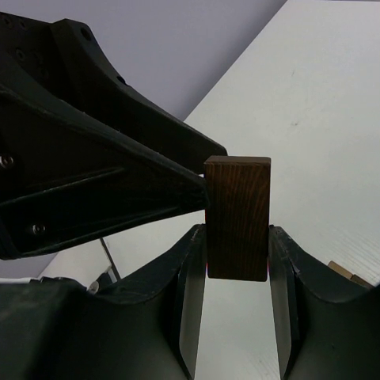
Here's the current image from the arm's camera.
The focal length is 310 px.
Give your best guess for how wide the dark block near <237, 191> is. Reply in plain English. -> 2.9 cm wide.
The dark block near <237, 191>, length end to end? Reply in plain English. -> Roughly 6.0 cm.
What's the z-distance of the dark block near <237, 191> from the camera? Reply in plain English. -> I'd estimate 13.9 cm.
